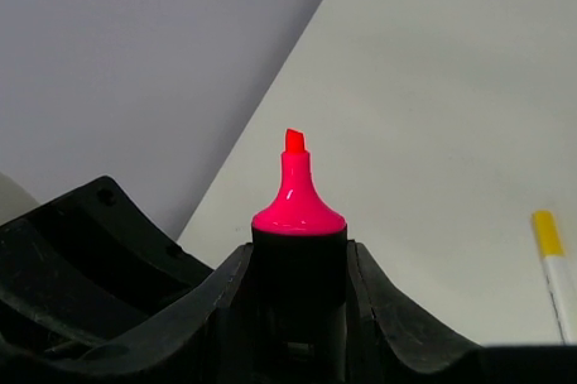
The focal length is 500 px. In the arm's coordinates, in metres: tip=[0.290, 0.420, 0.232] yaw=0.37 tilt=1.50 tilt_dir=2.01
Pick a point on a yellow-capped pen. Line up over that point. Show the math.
Yellow-capped pen: at (566, 305)
Where the gripper would land: (303, 256)
Error right in the image ~ 0.012 m
Error up in the image ~ 0.035 m (measured in the arm's xy plane; from this camera angle, the point appears below the landing spot)
Image right, in the arm's axes = (cos(yaw), sin(yaw)) = (cos(0.37), sin(0.37)) = (0.932, 0.362)
Image up, in the arm's axes = (-sin(yaw), cos(yaw)) = (-0.362, 0.932)
Move = error right * image right + error up * image up = 0.012 * (0.932, 0.362) + 0.035 * (-0.362, 0.932) = (-0.001, 0.037) m
Goal = tip + move = (0.290, 0.420) + (-0.001, 0.037) = (0.289, 0.457) m
Length of the move = sqrt((-0.001)**2 + 0.037**2) = 0.037 m
Lined up before moving (within 0.02 m)? 0.037 >= 0.02, so no
